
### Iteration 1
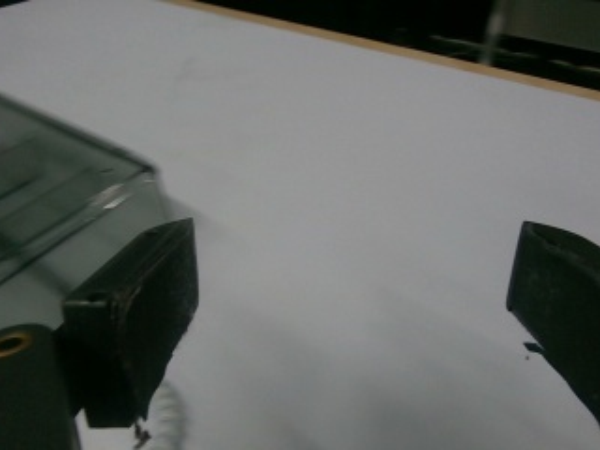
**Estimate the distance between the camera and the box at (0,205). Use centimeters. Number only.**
25.2


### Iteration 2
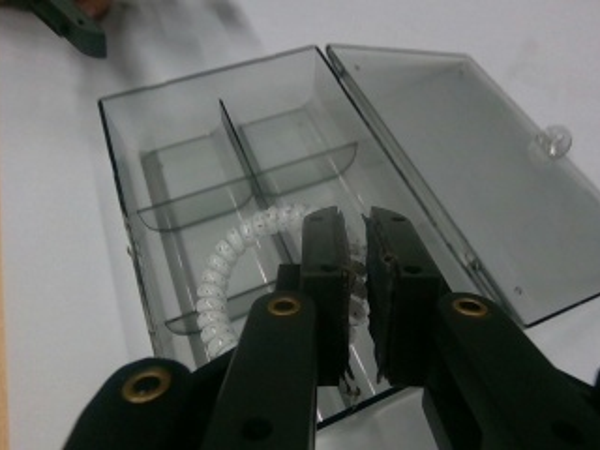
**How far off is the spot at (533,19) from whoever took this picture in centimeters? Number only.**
32.4

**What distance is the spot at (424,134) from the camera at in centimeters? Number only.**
25.8

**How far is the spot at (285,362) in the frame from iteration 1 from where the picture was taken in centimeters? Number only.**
17.6

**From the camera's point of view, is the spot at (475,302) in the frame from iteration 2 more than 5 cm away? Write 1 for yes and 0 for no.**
1

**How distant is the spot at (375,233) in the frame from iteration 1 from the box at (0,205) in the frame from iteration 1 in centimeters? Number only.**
22.6

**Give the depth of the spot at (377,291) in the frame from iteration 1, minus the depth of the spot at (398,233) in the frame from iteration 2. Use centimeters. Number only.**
10.8

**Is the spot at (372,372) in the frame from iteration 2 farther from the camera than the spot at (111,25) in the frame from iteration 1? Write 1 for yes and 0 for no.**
0

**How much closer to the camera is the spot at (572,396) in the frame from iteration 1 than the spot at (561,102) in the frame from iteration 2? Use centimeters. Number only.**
11.4

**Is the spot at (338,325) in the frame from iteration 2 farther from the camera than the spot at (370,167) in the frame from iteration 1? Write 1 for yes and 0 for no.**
0

